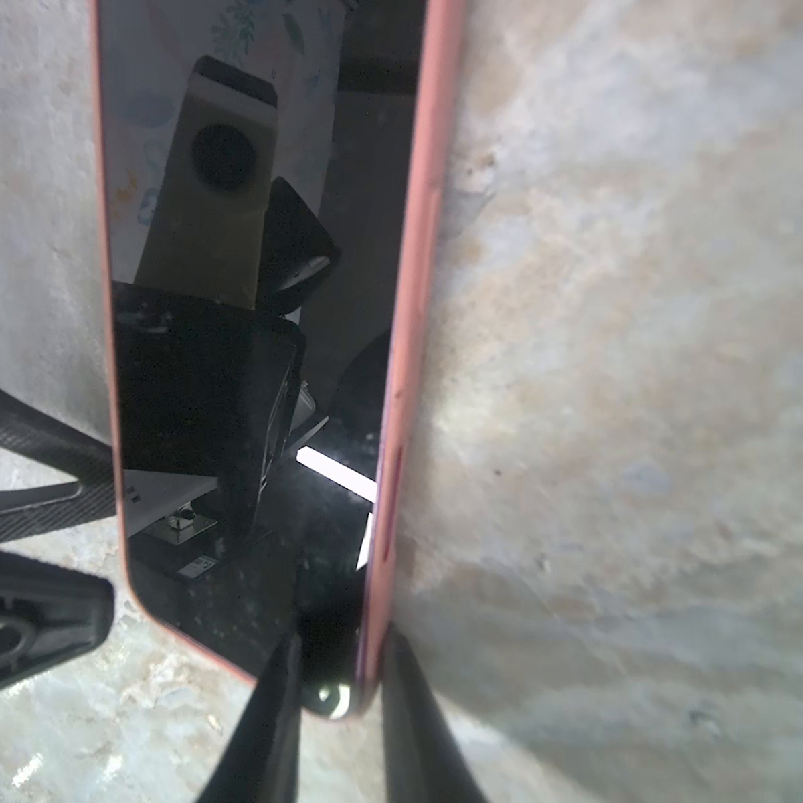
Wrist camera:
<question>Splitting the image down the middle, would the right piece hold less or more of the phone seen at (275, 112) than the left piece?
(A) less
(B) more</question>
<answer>(A) less</answer>
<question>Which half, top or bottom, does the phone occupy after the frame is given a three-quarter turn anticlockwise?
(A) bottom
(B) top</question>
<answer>(B) top</answer>
